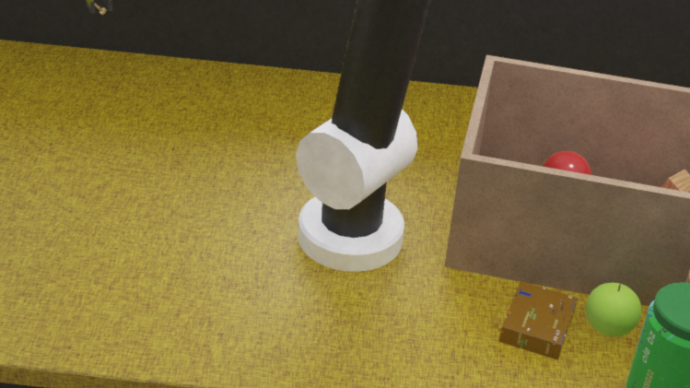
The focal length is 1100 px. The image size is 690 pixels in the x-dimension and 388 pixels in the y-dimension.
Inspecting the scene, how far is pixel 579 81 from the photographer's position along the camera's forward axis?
1484mm

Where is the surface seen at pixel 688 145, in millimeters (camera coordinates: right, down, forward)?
(471, -67, 1503)

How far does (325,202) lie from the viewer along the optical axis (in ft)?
4.410

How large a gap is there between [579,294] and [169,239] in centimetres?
52.5

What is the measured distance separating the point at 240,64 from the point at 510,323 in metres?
0.714

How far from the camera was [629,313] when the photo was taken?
50.44 inches

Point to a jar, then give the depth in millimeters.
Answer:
(680, 349), 1142 millimeters

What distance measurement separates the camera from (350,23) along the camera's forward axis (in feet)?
5.650

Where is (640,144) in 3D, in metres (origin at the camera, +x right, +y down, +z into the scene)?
(0.410, -0.069, 1.519)

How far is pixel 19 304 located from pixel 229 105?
0.509 metres

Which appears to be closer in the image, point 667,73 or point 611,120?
point 611,120

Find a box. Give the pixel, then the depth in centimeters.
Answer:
[538, 320], 129.5 centimeters

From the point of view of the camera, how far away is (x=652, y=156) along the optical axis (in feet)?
5.005

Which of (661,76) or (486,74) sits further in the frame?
(661,76)

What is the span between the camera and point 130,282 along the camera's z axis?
1.342 meters

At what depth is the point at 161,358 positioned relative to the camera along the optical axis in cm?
124.2

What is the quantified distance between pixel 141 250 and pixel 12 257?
158mm

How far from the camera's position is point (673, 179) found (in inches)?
58.37

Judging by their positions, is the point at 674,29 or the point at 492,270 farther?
the point at 674,29
